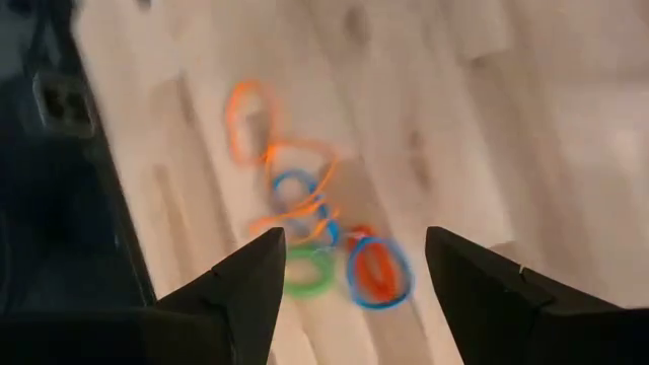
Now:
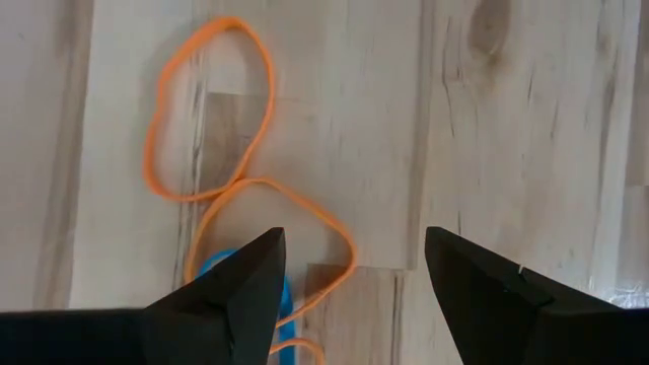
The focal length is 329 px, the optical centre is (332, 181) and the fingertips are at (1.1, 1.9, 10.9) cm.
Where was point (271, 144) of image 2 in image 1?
[280, 126]
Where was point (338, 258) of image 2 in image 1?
[328, 161]
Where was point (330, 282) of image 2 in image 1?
[326, 173]
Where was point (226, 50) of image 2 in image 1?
[250, 96]
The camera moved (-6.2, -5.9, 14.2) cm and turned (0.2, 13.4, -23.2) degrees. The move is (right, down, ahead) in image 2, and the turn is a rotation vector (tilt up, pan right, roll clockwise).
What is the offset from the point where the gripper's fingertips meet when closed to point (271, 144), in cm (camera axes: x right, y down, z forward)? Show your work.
In image 1: (280, 126)
Lens distortion: small
With the camera's turn undone = (280, 126) rotated by (-0.2, -13.4, 23.2) degrees = (227, 91)
Parallax in y = 91 − 144 = -53 px
Pixels from centre = 91 − 181 = -90 px
Depth = (focal length × move down − pixels from centre × move ahead) / parallax = (329 × (-5.9) − (-90) × 14.2) / (-53) = (-1941.1 − (-1278)) / (-53) = -663.1 / (-53) = 12.5 cm
Right of the camera = (x − centre x) × depth / focal length = (271 − 332) × 12.5 / 329 = -2.3 cm
Down from the camera = (y − centre y) × depth / focal length = (144 − 181) × 12.5 / 329 = -1.4 cm
From the fingertips = (right, down, depth) − fingertips = (-2.3, -1.4, 12.5) − (1.1, 1.9, 10.9) = (-3.4, -3.3, 1.6) cm
Between the fingers? no
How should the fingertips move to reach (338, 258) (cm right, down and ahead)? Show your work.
In image 1: (328, 161)
Lens distortion: small
With the camera's turn undone = (328, 161) rotated by (-0.2, -13.4, 23.2) degrees = (260, 146)
Parallax in y = 146 − 258 = -112 px
Pixels from centre = 146 − 181 = -35 px
Depth = (focal length × move down − pixels from centre × move ahead) / parallax = (329 × (-5.9) − (-35) × 14.2) / (-112) = (-1941.1 − (-497)) / (-112) = -1444.1 / (-112) = 12.9 cm
Right of the camera = (x − centre x) × depth / focal length = (338 − 332) × 12.9 / 329 = 0.2 cm
Down from the camera = (y − centre y) × depth / focal length = (258 − 181) × 12.9 / 329 = 3.0 cm
From the fingertips = (right, down, depth) − fingertips = (0.2, 3.0, 12.9) − (1.1, 1.9, 10.9) = (-0.9, 1.1, 2.0) cm
Between the fingers? maybe
